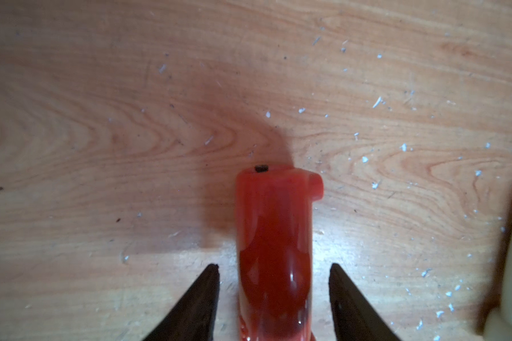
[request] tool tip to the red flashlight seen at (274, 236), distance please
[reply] 1.2 inches
